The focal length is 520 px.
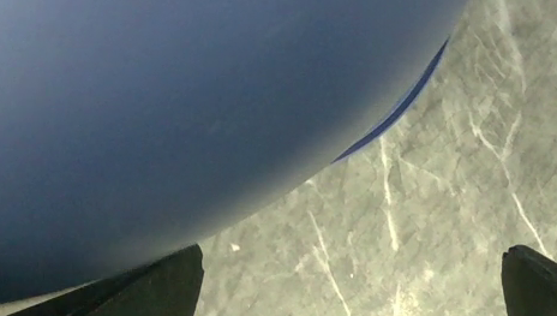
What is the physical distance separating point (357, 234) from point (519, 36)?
0.15 metres

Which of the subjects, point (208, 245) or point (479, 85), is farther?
point (208, 245)

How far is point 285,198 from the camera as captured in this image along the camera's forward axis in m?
0.32

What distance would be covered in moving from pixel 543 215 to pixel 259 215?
0.565ft

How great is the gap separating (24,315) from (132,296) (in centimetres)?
2.0

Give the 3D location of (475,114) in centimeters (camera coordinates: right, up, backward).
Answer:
(11.5, 2.6, -29.1)

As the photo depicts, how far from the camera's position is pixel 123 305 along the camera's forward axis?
109 mm

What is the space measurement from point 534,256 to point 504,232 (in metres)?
0.20

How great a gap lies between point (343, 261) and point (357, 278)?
1.4 cm

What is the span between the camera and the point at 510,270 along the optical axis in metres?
0.13

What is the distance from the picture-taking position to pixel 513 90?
28.5 cm

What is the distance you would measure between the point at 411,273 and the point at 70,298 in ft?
0.79

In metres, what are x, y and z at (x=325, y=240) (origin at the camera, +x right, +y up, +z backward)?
(0.030, -0.051, -0.318)

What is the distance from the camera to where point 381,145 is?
304mm

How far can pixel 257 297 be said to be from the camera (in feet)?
1.08

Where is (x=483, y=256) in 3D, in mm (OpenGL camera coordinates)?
(125, -60, -301)

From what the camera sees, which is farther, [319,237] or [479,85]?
[319,237]

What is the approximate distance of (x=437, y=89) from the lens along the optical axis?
29.4cm

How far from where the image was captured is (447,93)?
0.29 metres

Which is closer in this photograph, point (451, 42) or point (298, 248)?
point (451, 42)

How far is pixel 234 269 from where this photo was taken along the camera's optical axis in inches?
13.01
